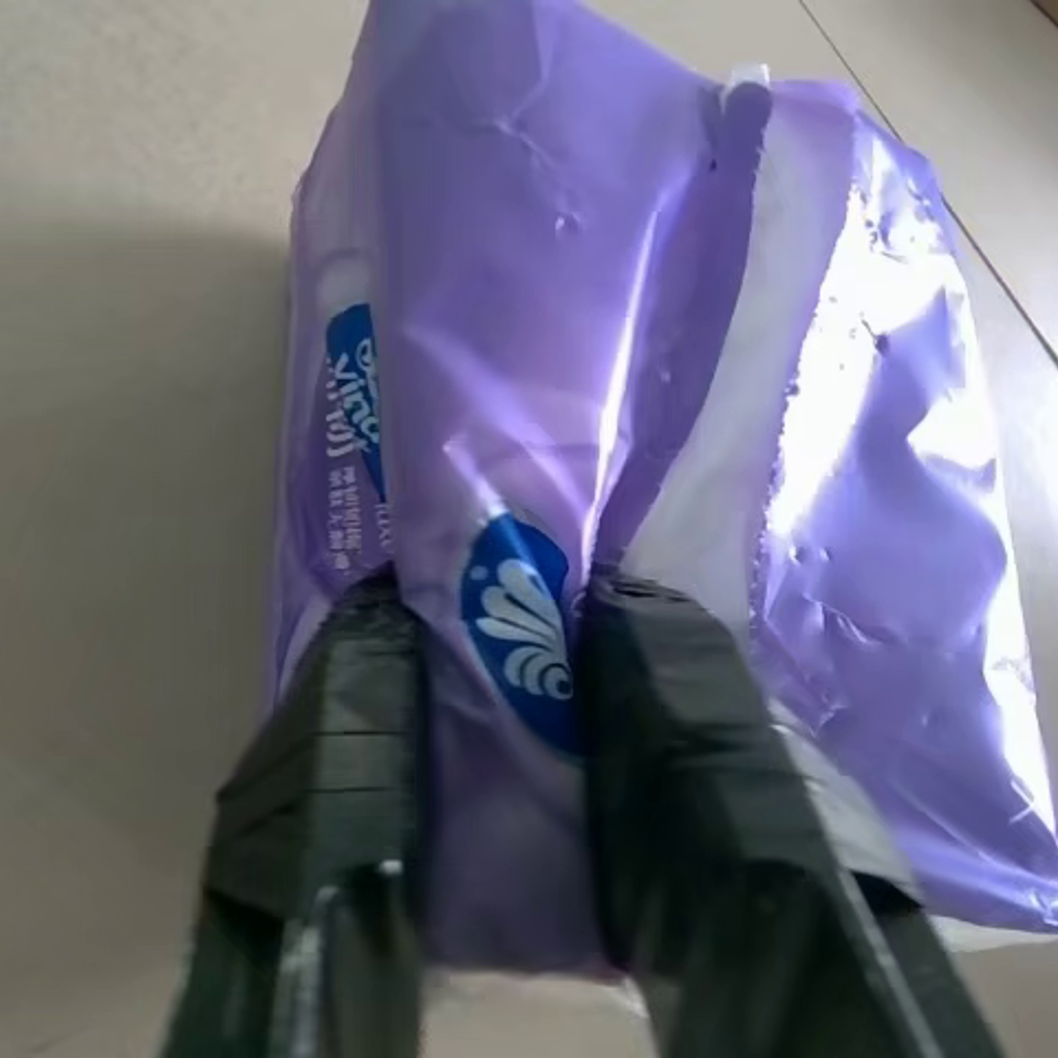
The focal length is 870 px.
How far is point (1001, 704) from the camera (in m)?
0.103
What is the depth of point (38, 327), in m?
0.136
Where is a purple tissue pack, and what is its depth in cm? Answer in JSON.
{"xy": [631, 318], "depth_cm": 9.7}
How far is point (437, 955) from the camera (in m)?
0.074
